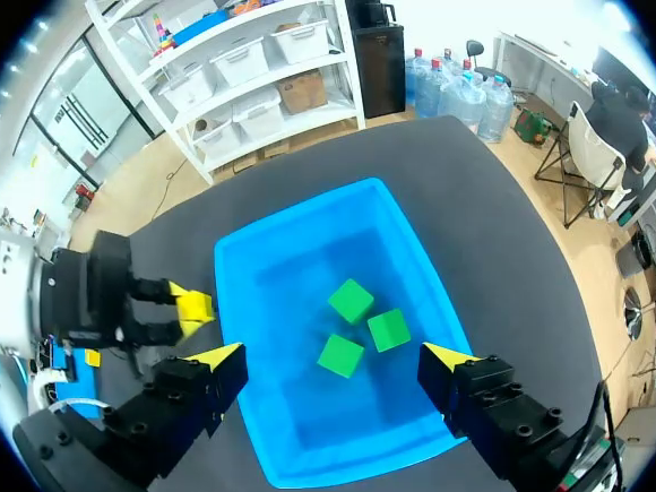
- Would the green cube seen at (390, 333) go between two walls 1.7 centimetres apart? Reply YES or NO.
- NO.
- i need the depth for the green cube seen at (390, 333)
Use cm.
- Around 18.7 centimetres.
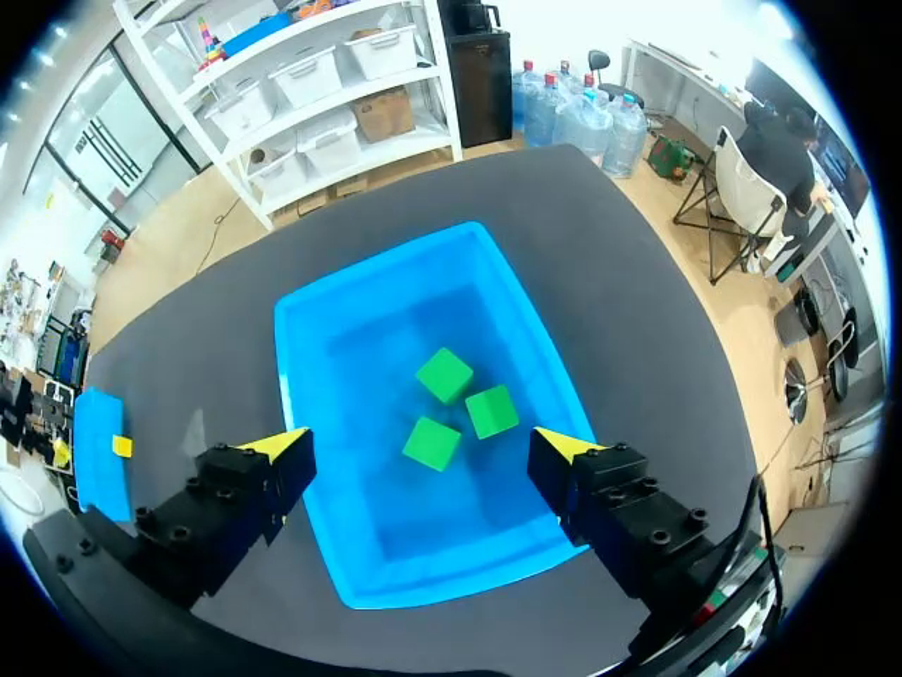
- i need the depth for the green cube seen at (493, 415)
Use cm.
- Around 18.7 centimetres.
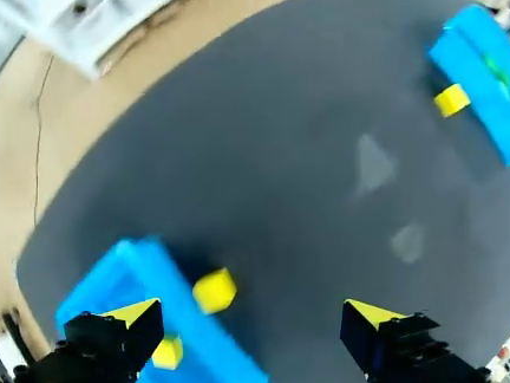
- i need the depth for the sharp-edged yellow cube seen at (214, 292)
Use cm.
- Around 24.2 centimetres.
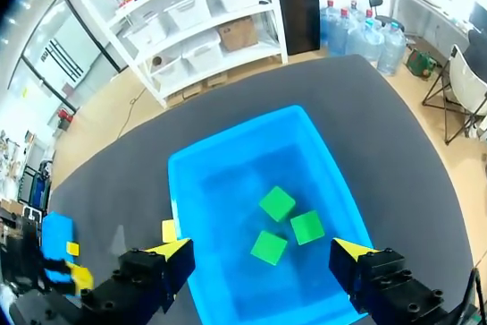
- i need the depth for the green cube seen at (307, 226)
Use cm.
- Around 18.8 centimetres.
